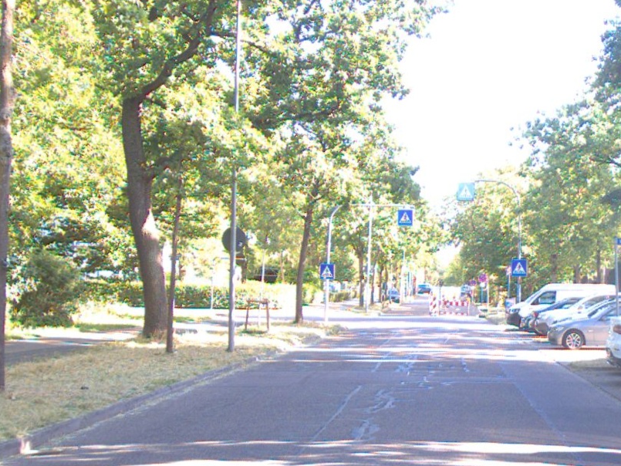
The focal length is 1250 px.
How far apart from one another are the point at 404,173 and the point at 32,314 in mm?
16773

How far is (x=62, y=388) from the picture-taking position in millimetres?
18744

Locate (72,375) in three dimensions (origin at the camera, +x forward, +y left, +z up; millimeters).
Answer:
(20960, 3850, -2227)

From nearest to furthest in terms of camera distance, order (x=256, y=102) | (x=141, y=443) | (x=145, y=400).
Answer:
(x=141, y=443)
(x=145, y=400)
(x=256, y=102)

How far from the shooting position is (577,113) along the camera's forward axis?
53.4 metres

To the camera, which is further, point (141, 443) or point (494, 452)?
point (141, 443)

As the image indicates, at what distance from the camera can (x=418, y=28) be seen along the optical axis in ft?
120

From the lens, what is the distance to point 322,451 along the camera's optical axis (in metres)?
12.4

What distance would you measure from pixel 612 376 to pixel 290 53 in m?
12.8

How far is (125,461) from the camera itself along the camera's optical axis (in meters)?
12.3

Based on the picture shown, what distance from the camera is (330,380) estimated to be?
2276 cm

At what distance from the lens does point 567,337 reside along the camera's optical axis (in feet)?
123

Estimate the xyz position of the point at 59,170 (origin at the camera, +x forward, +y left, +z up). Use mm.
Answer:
(44384, 8511, 2028)

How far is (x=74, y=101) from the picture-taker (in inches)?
1843

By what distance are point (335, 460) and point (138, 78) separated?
80.4ft

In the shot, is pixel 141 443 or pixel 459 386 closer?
pixel 141 443

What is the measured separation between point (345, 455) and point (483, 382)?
10.5 meters

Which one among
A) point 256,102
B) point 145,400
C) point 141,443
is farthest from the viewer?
point 256,102

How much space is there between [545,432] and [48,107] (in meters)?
34.0

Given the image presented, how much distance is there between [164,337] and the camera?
3447 cm

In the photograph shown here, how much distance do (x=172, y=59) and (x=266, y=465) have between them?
75.5ft

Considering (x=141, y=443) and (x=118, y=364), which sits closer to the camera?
(x=141, y=443)

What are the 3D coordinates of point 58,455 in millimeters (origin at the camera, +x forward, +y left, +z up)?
(13078, 2545, -2169)
